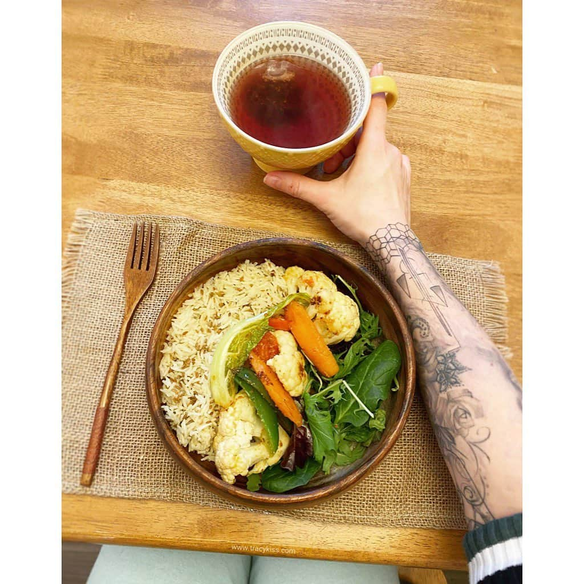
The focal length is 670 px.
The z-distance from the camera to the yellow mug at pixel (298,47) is 0.530 m.
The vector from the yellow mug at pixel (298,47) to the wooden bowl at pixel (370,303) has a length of 0.211 m.
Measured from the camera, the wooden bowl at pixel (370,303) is 0.539 m away.
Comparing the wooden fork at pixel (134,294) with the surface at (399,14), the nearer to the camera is the wooden fork at pixel (134,294).
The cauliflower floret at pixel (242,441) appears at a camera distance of 0.481 m.
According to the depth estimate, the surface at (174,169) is 0.597 m from the camera.
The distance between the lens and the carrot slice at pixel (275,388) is 0.495 m.
